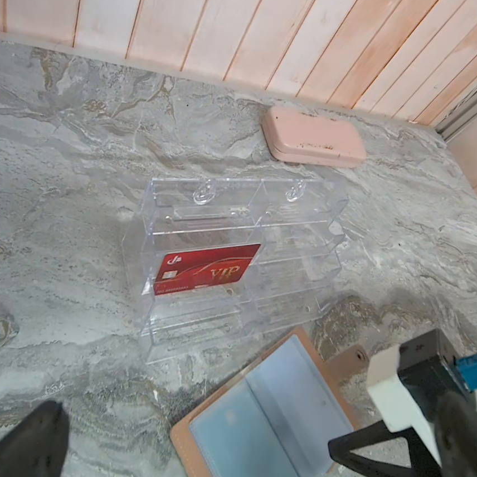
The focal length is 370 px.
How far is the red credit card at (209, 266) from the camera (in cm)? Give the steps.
Actual span ≈ 8.2 cm
Edges: (156, 275), (251, 259)
Span in pixels = √((251 - 156)² + (275 - 259)²) = 96 px
Distance from the camera = focal length · actual span / span in pixels = 370 · 8.2 / 96 = 31.6 cm
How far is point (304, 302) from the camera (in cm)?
40.0
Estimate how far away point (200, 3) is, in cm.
44.9
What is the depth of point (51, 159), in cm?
34.8
